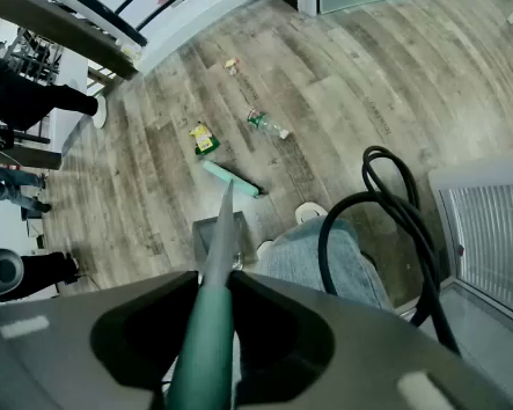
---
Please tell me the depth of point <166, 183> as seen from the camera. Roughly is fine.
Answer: about 803mm
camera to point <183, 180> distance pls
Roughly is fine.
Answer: about 779mm
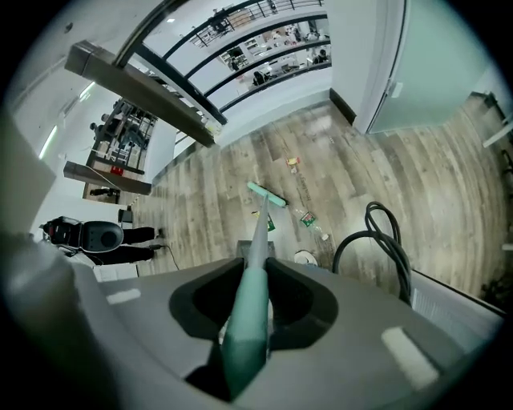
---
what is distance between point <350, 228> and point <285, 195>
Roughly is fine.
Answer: about 411mm
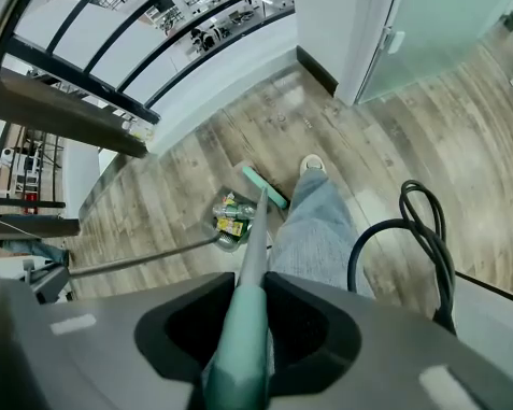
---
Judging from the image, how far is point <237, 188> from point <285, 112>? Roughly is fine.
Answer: about 426mm
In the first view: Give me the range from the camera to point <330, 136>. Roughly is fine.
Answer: about 640mm
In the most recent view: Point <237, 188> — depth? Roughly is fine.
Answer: about 746mm
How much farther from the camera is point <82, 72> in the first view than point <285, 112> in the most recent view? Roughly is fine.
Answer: 824mm
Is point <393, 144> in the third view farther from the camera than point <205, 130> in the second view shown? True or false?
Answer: false
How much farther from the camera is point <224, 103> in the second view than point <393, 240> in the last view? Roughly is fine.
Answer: 190mm
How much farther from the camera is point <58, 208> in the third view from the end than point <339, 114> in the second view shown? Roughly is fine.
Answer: 519mm
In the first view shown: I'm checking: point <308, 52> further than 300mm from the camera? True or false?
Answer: true
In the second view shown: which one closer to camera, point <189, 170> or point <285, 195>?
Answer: point <285, 195>
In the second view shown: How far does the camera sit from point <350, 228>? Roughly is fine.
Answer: about 545mm
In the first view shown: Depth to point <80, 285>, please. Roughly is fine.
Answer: about 1067mm
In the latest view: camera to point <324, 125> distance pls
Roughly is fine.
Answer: about 652mm
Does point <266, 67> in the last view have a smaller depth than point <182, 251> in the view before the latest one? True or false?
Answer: true
